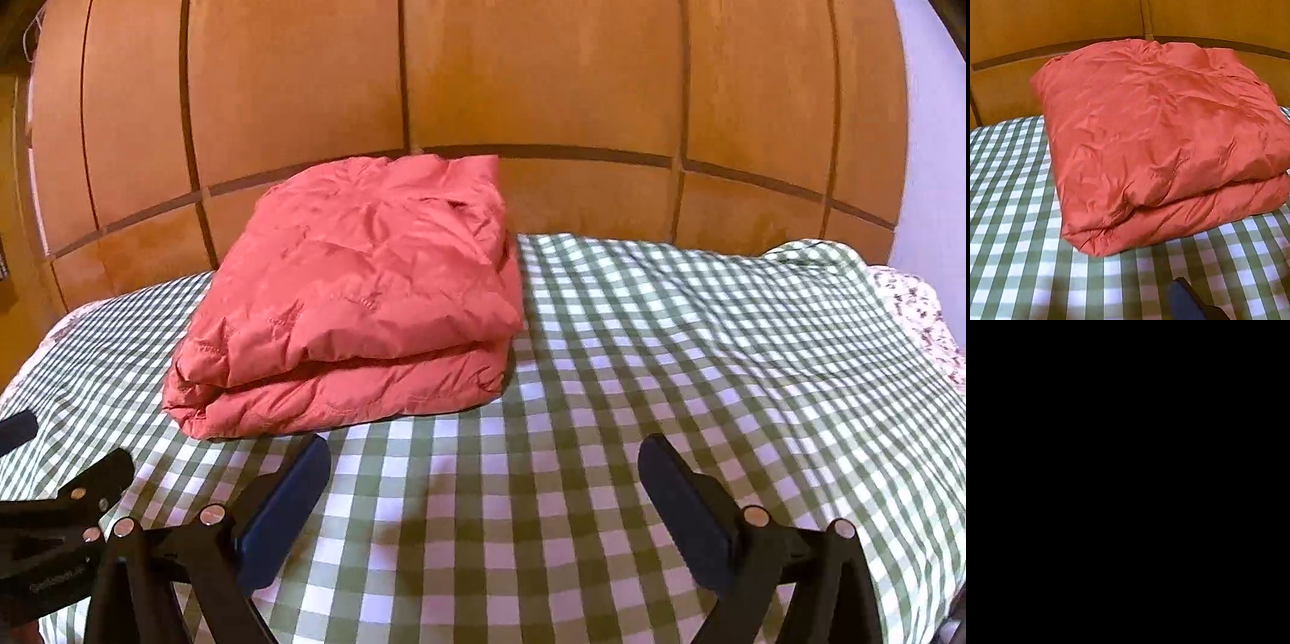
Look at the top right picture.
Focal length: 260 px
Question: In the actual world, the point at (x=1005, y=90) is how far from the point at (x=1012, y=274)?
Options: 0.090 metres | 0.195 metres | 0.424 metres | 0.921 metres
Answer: 0.424 metres

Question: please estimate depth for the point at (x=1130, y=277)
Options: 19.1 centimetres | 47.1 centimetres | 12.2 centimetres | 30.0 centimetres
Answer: 19.1 centimetres

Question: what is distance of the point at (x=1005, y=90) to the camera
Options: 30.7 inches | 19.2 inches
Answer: 19.2 inches

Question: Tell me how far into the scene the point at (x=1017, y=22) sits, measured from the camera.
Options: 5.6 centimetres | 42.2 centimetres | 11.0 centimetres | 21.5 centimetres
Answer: 42.2 centimetres

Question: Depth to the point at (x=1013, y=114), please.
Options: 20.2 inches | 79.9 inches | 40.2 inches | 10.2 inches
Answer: 20.2 inches

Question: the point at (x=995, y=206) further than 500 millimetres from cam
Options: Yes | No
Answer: No

